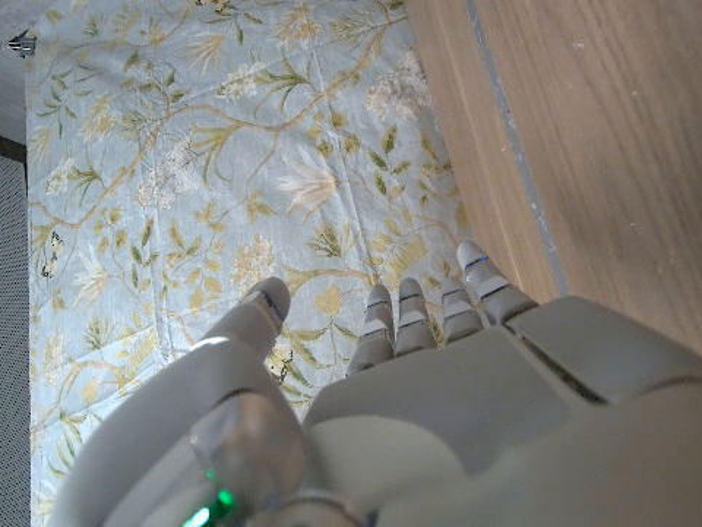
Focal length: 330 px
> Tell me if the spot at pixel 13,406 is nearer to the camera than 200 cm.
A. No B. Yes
B
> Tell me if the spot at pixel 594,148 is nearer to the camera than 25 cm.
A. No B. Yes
B
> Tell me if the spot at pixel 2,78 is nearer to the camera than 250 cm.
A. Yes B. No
A
